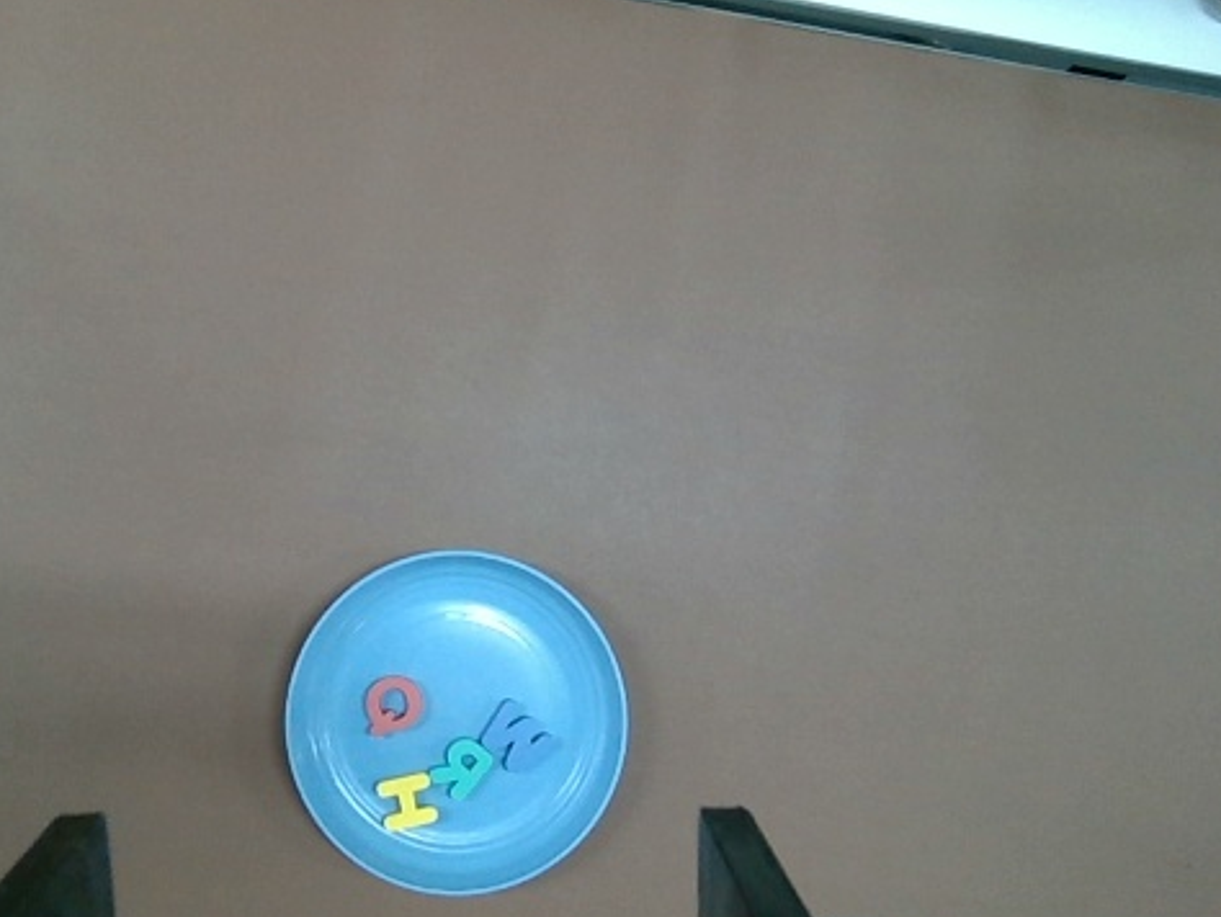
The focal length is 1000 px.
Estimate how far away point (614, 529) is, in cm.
60.7
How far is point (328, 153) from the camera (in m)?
0.619
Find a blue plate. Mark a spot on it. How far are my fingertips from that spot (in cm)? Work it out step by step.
Where the fingertips would meet: pixel (406, 823), depth ≈ 16.4 cm
Blue plate: pixel (454, 601), depth ≈ 59.4 cm
Ahead = object depth - fingertip depth = 59.4 - 16.4 = 43.0 cm
Right of the fingertips ≈ 0.0 cm
Down from the fingertips ≈ 2.4 cm
Total distance = √(ahead² + right² + down²) = √(43.0² + 0.0² + 2.4²) = 43.1 cm
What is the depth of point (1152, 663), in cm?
60.9
